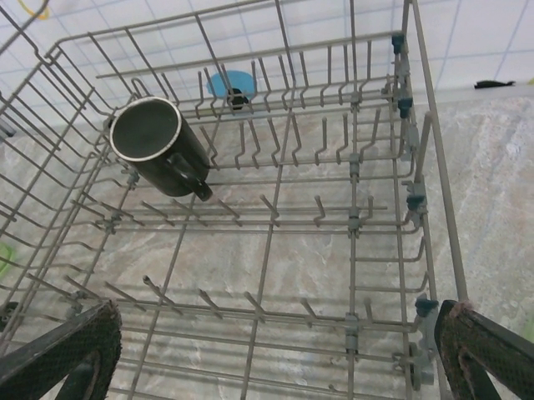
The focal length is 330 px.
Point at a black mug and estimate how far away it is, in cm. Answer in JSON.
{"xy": [151, 135], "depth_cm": 34.3}
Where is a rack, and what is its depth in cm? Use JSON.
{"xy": [279, 287], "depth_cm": 35.5}
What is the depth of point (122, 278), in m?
0.412
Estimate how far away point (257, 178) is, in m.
0.449
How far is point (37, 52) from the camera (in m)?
0.462
